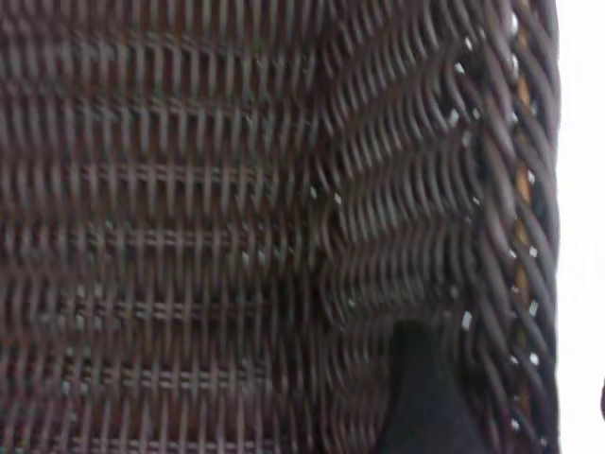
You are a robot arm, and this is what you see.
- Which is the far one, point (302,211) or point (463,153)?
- Point (302,211), it's more distant.
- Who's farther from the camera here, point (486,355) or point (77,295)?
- Point (77,295) is farther.
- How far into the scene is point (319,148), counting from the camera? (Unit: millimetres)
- The camera is 207mm from point (319,148).
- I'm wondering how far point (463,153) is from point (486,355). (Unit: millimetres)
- About 47mm.
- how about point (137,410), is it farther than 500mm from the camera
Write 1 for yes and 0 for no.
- 0
